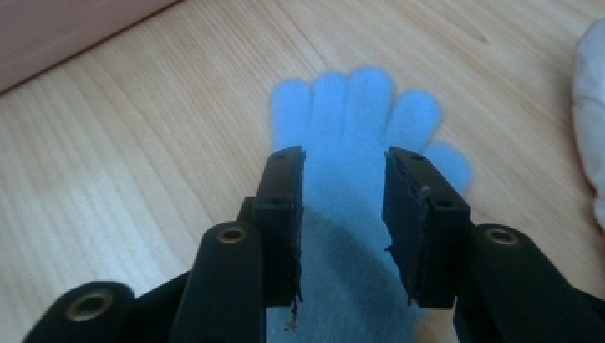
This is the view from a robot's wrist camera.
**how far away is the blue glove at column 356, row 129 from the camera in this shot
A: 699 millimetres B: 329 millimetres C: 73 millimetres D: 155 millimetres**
D

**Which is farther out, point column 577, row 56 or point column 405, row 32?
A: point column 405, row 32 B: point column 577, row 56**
A

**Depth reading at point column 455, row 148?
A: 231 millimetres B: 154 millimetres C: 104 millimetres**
B

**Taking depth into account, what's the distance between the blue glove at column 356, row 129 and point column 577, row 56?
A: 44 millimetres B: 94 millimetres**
B

